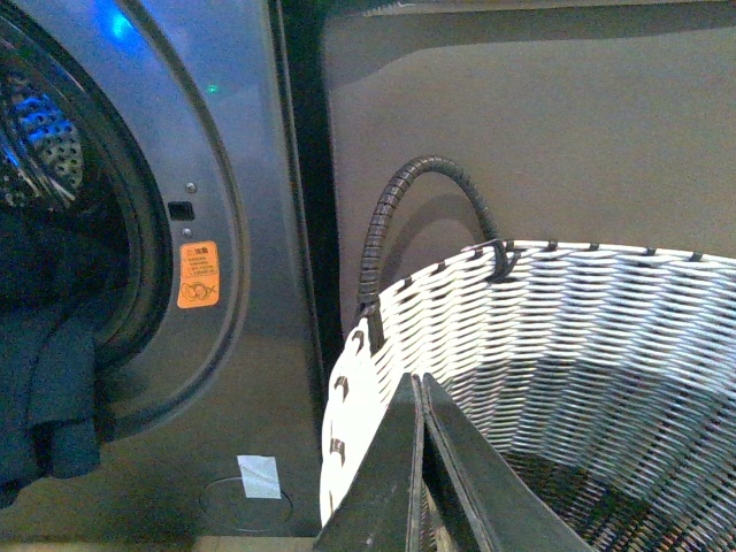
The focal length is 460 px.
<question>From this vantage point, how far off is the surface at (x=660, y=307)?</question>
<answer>375 millimeters</answer>
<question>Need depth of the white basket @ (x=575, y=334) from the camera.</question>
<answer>400 millimeters</answer>
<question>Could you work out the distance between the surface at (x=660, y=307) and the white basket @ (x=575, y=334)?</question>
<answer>69 millimeters</answer>
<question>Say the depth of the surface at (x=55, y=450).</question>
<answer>397 millimeters</answer>
